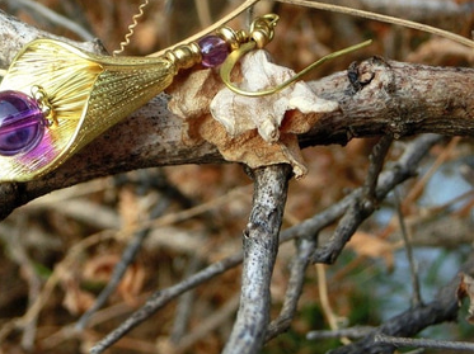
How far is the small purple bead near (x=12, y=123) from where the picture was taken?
6.1 inches.
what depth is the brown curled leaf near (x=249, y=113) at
6.0 inches.
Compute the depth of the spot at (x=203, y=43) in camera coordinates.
6.4 inches.
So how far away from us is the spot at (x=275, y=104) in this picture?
6.1 inches.
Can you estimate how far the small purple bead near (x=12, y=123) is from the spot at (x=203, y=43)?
1.2 inches.
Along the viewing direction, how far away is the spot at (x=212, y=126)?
6.2 inches.
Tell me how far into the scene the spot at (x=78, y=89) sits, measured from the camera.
6.2 inches.
